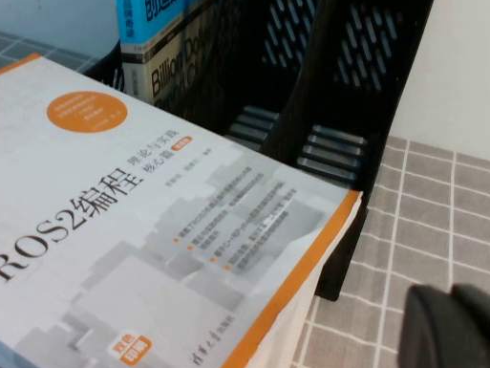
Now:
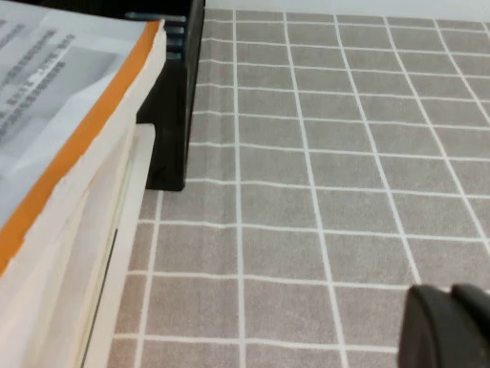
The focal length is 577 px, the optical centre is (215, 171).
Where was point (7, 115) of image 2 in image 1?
[249, 248]
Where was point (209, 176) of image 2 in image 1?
[360, 294]
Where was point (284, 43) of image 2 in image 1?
[449, 182]
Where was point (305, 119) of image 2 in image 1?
[454, 263]
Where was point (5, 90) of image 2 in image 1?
[248, 227]
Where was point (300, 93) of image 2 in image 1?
[455, 235]
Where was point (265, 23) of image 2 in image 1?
[434, 160]
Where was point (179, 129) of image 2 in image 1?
[347, 256]
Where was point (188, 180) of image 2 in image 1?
[342, 293]
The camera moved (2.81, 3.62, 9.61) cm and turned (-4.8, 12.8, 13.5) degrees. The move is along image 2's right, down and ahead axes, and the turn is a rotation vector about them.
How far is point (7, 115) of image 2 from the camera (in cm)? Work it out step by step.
Match in image 1: (249, 248)
Lens distortion: small
Corrected for the turn = (249, 248) rotated by (4.8, -12.8, -13.5) degrees = (132, 205)
Disparity in x = 132 - 7 = 125 px
Pixels from centre = 132 - 215 = -83 px
Depth = (focal length * move right - pixels from centre * move ahead) / disparity = (577 * 2.81 - (-83) * 9.61) / 125 = (1621.37 - (-797.63)) / 125 = 2419 / 125 = 19.4 cm
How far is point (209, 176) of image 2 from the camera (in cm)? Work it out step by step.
Match in image 1: (360, 294)
Lens distortion: small
Corrected for the turn = (360, 294) rotated by (4.8, -12.8, -13.5) degrees = (246, 221)
Disparity in y = 221 - 176 = 45 px
Pixels from centre = 221 - 171 = 50 px
Depth = (focal length * move down - pixels from centre * move ahead) / disparity = (577 * 3.62 - 50 * 9.61) / 45 = (2088.74 - 480.5) / 45 = 1608.24 / 45 = 35.7 cm
